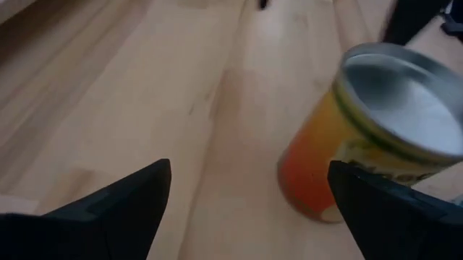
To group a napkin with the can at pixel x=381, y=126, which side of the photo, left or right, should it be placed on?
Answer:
right
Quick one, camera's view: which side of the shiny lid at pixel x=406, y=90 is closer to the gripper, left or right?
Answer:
left
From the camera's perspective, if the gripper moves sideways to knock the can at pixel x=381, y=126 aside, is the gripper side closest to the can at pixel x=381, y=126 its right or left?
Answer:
right
